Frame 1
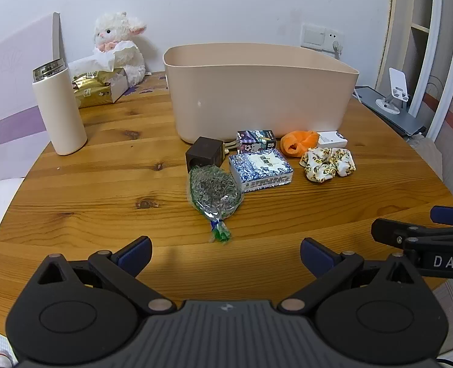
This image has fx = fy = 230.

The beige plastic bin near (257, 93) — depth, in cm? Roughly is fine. 26 cm
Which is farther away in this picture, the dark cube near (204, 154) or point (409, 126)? Point (409, 126)
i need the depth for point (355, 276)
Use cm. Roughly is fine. 8 cm
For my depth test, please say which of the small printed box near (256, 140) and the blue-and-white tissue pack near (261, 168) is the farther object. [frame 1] The small printed box
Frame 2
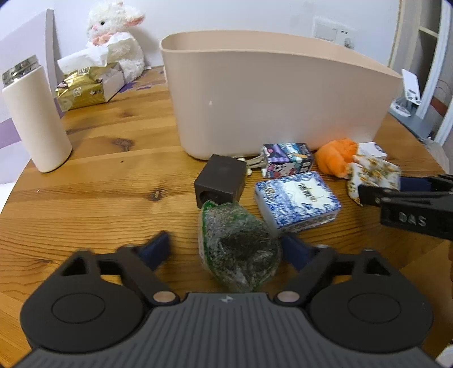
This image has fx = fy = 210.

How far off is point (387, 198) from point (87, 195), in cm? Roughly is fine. 27 cm
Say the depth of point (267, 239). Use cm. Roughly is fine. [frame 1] 21 cm
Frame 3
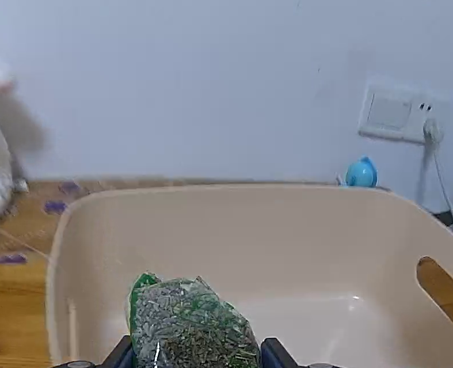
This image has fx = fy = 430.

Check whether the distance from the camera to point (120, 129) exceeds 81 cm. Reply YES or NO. NO
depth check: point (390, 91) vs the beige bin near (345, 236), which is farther Point (390, 91)
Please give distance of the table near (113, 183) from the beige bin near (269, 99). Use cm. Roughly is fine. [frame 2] 17 cm
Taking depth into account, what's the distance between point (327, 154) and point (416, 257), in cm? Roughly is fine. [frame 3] 33 cm
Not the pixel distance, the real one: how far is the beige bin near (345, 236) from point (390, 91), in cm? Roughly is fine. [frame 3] 35 cm
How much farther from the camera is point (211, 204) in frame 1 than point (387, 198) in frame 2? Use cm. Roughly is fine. 9 cm
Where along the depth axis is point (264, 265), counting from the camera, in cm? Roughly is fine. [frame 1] 19 cm
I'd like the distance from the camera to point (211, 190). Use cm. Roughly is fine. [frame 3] 33 cm
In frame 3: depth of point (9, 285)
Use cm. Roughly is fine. 36 cm
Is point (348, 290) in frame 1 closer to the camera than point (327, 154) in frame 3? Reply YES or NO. YES
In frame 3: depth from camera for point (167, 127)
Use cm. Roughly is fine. 58 cm
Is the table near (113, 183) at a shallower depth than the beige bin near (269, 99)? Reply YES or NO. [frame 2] NO
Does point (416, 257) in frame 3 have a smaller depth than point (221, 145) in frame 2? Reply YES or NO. NO
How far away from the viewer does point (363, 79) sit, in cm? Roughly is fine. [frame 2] 16 cm
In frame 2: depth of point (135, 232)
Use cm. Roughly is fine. 16 cm
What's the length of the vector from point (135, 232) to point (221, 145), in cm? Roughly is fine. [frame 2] 11 cm
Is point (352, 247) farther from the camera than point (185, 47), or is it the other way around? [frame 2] Point (185, 47)
